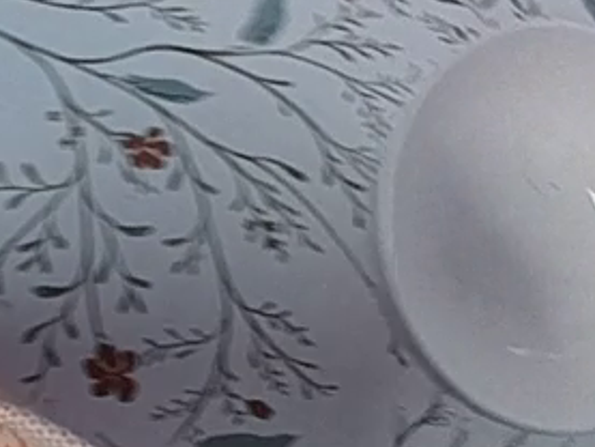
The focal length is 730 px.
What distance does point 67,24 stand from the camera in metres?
0.244

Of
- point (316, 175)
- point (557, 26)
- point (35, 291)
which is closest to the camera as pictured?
point (557, 26)

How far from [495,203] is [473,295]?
0.106 ft

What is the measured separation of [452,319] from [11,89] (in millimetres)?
164

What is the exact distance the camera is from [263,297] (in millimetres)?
240

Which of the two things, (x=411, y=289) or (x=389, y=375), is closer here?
(x=411, y=289)

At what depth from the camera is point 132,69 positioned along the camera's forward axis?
24.5 cm

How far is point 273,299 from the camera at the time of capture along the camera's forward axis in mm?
240

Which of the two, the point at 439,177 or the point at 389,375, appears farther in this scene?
the point at 389,375

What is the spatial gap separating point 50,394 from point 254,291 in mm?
75

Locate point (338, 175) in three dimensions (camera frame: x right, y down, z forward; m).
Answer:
(0.014, -0.016, 0.251)

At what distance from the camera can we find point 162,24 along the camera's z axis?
25.0cm

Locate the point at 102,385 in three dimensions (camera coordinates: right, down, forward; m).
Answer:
(-0.062, 0.053, 0.226)

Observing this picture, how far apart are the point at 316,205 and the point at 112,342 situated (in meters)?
0.082

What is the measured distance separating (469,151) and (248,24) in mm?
91

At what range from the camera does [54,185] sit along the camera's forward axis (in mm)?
234

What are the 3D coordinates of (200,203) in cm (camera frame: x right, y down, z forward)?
(-3.2, -0.7, 24.2)

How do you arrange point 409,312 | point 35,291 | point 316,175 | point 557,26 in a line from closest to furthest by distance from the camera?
point 409,312 → point 557,26 → point 35,291 → point 316,175

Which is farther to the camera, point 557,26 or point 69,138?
point 69,138

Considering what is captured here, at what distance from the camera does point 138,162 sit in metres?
0.240

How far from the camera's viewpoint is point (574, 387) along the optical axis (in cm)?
19.4

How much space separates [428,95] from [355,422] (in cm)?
11.0

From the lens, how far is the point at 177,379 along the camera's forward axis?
0.231 metres
